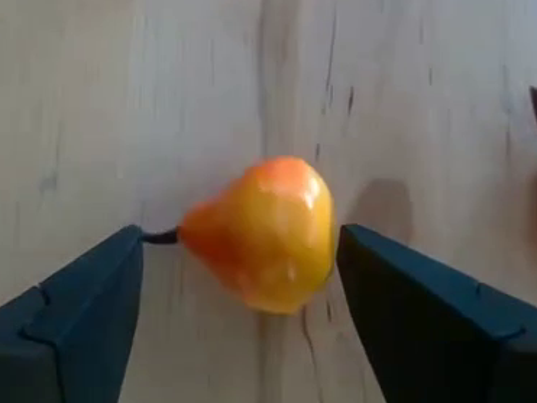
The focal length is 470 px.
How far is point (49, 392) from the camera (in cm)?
5.7
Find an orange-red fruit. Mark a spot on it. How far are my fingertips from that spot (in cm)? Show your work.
Where the fingertips would meet: pixel (250, 241), depth ~ 10.9 cm
Orange-red fruit: pixel (258, 232), depth ~ 9.4 cm
Ahead = object depth - fingertip depth = 9.4 - 10.9 = -1.5 cm
Right of the fingertips ~ 0.0 cm
Down from the fingertips ~ -0.4 cm
Total distance = sqrt(ahead**2 + right**2 + down**2) = sqrt((-1.5)**2 + 0.0**2 + (-0.4)**2) = 1.6 cm
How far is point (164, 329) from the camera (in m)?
0.112
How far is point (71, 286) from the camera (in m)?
0.074
